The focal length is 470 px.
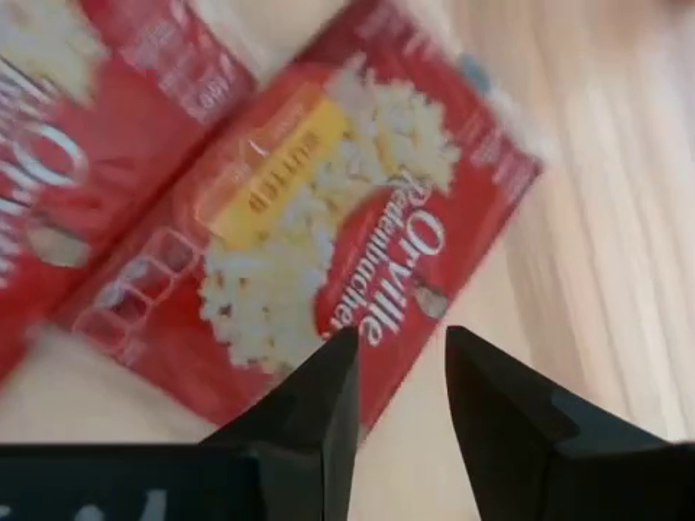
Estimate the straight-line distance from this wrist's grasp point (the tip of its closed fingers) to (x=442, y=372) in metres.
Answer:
0.090

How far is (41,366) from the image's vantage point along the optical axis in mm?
141

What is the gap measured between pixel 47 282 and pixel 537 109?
0.668ft

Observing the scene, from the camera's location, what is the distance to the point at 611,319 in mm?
227

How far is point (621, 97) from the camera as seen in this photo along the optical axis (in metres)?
0.232

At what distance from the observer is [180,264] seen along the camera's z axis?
0.476ft

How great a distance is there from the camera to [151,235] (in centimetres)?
14.2

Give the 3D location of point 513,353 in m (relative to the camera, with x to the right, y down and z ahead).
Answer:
(0.074, 0.041, 0.204)

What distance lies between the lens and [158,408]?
151mm

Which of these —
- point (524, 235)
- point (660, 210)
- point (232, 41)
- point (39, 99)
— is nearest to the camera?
point (39, 99)

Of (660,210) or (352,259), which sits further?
(660,210)

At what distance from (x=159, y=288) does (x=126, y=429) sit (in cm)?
4.7

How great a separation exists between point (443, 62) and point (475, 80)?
0.059 feet

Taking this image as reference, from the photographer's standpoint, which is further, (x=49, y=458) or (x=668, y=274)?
(x=668, y=274)

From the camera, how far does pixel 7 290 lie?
128mm

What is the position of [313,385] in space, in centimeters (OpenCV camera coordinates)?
(-0.5, 2.0, 7.5)

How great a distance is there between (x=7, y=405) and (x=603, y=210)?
0.820ft

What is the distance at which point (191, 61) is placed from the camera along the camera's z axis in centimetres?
14.4

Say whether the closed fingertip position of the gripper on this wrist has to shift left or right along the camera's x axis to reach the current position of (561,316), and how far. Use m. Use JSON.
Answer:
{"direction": "right", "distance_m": 0.086}

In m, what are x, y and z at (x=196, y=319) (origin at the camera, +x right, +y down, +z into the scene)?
(-0.047, 0.018, 0.147)

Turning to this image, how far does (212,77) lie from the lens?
0.147m

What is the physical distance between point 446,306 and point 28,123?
0.473 feet

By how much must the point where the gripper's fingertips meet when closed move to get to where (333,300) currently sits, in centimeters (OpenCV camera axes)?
(-1.9, -0.5, 5.4)

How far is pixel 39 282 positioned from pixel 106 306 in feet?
0.058

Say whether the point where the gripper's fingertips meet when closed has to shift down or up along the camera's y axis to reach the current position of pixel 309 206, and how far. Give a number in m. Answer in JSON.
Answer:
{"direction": "up", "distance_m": 0.038}

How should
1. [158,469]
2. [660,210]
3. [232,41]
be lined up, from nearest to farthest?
[158,469], [232,41], [660,210]
